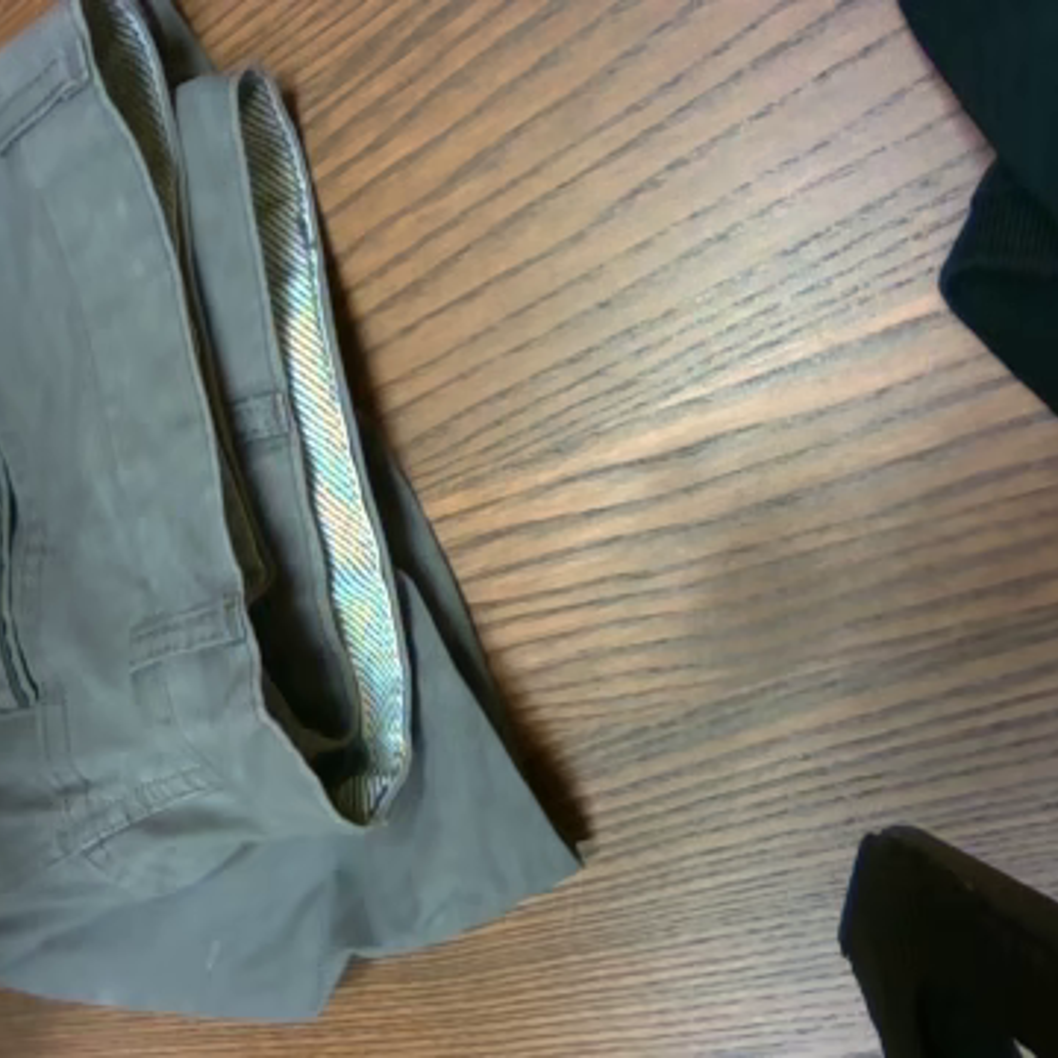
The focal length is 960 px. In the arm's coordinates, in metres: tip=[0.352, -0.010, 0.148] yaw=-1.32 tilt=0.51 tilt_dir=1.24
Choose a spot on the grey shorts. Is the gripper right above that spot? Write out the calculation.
Grey shorts: at (127, 642)
Going straight down, the gripper lands at: (676, 578)
Offset right in the image: about -0.142 m
Offset up in the image: about -0.025 m
Image right, in the arm's axes = (cos(yaw), sin(yaw)) = (cos(-1.32), sin(-1.32)) = (0.248, -0.969)
Image up, in the arm's axes = (-sin(yaw), cos(yaw)) = (0.969, 0.248)
Move = offset right * image right + offset up * image up = -0.142 * (0.248, -0.969) + (-0.025) * (0.969, 0.248) = (-0.059, 0.131) m
New position = tip + move = (0.352, -0.010) + (-0.059, 0.131) = (0.293, 0.121) m
Length of the move = sqrt((-0.059)^2 + 0.131^2) = 0.144 m
Lined up (within 0.02 m)? 0.144 >= 0.02, so no
